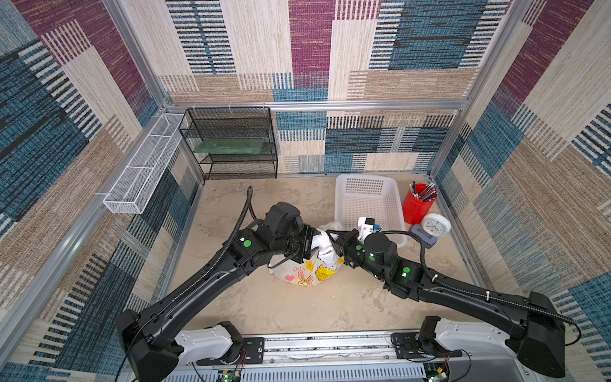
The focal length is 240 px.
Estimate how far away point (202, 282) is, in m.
0.435
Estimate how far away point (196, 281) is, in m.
0.429
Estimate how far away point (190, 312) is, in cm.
42.1
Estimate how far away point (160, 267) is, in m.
0.916
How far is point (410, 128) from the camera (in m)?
1.079
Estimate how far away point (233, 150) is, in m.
0.954
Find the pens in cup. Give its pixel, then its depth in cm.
(429, 193), 97.0 cm
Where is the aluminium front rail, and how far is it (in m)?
(341, 357), 0.738 m
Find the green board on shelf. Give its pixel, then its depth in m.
(218, 146), 0.989 m
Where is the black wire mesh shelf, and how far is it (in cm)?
(229, 141), 108.2 cm
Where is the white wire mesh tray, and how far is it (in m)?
(126, 196), 0.705 m
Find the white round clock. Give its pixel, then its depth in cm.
(438, 225), 96.2 cm
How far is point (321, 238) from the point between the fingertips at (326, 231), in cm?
5.5
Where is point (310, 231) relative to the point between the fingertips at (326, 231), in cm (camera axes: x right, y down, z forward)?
-5.0, -1.4, -10.5
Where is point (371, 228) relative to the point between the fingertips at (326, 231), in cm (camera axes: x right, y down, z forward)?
12.7, -1.3, -3.5
